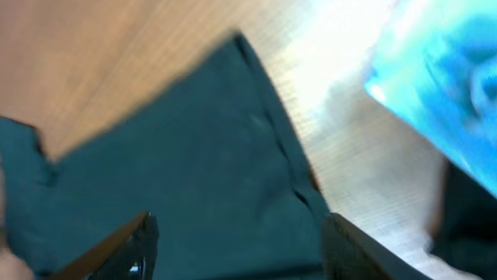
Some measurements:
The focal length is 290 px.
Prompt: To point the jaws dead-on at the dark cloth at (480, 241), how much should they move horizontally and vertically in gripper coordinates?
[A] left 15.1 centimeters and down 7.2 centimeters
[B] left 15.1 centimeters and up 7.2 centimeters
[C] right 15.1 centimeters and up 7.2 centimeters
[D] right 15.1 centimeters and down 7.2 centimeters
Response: D

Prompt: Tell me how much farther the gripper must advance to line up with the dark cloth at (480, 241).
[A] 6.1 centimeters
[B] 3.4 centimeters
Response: A

